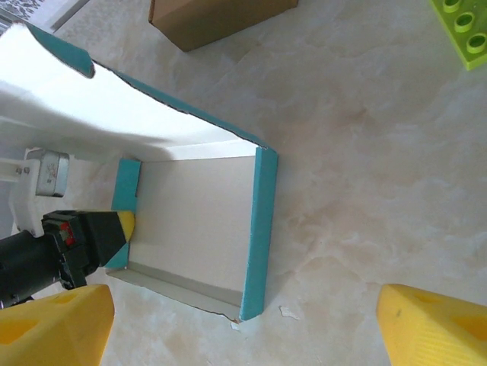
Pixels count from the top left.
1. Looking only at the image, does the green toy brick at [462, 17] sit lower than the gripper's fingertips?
No.
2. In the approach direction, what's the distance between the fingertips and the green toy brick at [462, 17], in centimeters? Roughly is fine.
13 cm.
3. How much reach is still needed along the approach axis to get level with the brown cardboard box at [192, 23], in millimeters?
275 mm.
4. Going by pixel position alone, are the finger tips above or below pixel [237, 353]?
Above.
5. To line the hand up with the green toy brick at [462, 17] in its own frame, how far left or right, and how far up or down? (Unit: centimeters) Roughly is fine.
13 cm right, 9 cm up.
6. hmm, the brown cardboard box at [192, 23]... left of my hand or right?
Left.
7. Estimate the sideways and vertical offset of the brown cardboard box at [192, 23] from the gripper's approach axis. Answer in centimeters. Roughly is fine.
5 cm left, 9 cm up.
